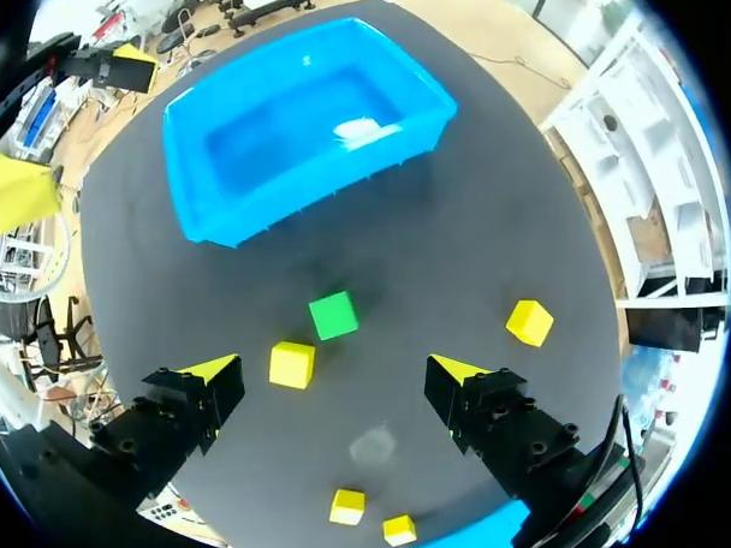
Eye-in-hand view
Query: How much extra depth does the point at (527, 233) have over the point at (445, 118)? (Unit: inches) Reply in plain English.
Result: Something like 2.3 inches.
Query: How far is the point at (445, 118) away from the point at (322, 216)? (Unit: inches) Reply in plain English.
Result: approx 5.3 inches
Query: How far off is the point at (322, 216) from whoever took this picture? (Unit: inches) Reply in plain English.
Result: It's about 8.6 inches away.
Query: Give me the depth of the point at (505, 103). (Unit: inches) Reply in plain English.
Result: Roughly 9.0 inches from the viewpoint.
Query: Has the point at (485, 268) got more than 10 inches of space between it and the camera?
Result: Nope
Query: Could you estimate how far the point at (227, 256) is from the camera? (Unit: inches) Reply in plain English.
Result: Its depth is about 8.6 inches.
